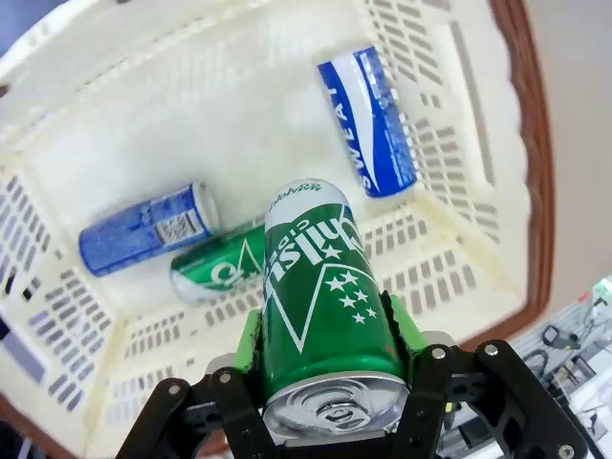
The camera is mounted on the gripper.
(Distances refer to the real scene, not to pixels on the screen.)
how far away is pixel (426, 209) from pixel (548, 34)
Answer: 287 mm
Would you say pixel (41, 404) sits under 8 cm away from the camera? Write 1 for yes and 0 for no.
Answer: 0
